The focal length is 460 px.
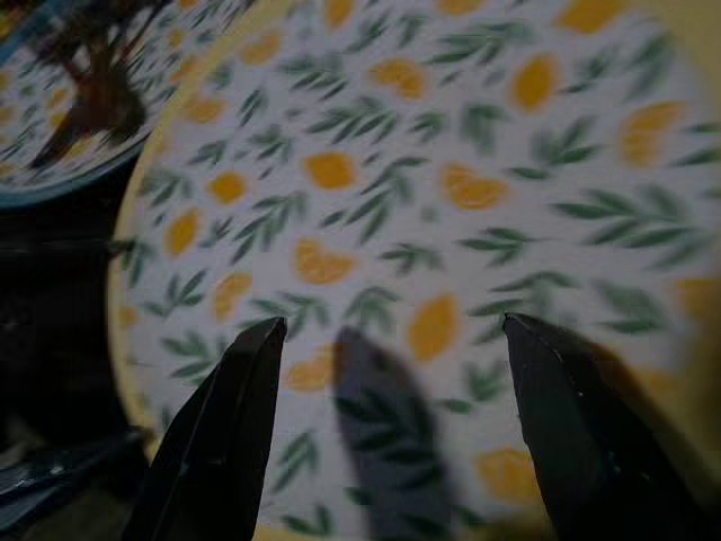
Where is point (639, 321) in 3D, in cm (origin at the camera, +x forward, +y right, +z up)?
(10.2, 6.2, -1.2)

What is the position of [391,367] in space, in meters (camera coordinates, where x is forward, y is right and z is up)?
(0.122, 0.008, -0.027)

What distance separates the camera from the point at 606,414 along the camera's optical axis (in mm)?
73

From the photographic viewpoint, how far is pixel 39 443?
161 millimetres

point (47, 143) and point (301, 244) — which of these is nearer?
point (301, 244)

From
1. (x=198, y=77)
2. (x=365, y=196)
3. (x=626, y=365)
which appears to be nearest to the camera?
(x=626, y=365)

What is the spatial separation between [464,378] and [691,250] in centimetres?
5.9

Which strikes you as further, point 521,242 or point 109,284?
point 109,284

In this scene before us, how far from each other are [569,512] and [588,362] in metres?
0.025

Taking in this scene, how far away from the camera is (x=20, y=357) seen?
18.5 cm

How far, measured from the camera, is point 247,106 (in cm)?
18.6

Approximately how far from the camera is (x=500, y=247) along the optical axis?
0.123 metres

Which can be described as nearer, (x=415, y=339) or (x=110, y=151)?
(x=415, y=339)

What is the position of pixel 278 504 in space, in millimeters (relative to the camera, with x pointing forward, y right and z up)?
(118, -21, -62)

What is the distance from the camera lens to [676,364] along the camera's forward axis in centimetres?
9.5

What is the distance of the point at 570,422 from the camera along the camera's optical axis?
0.077 m

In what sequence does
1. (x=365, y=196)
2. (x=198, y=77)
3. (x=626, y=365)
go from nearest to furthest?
(x=626, y=365)
(x=365, y=196)
(x=198, y=77)

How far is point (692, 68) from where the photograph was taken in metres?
0.116

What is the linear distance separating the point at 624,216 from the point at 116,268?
0.559 feet

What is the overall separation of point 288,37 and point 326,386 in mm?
144

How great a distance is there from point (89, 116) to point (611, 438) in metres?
0.295

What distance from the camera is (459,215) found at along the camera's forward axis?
13.2 centimetres

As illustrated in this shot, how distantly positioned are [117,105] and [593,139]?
24.8 cm
